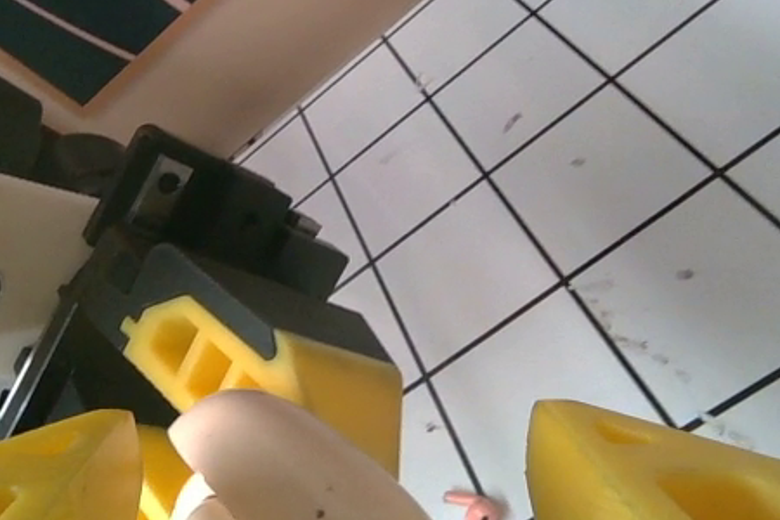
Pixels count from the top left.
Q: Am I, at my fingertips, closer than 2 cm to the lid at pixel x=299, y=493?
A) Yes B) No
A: A
